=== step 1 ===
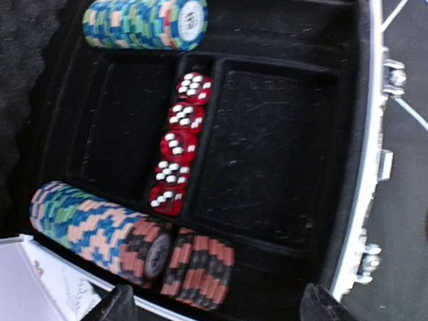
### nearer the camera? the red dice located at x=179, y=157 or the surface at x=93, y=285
the red dice located at x=179, y=157

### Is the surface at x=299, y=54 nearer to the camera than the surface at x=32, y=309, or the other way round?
the surface at x=299, y=54

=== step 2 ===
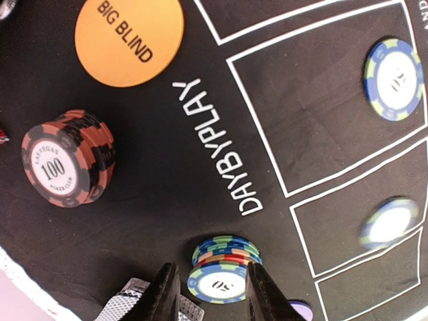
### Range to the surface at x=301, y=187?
105 mm

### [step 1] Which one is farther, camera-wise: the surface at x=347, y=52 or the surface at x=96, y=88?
the surface at x=96, y=88

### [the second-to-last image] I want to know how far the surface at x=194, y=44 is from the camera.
174 mm

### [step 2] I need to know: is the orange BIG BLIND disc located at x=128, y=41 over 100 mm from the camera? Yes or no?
no

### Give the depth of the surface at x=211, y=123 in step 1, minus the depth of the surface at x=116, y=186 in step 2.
56 mm

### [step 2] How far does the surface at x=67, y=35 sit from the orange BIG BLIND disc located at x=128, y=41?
35 mm

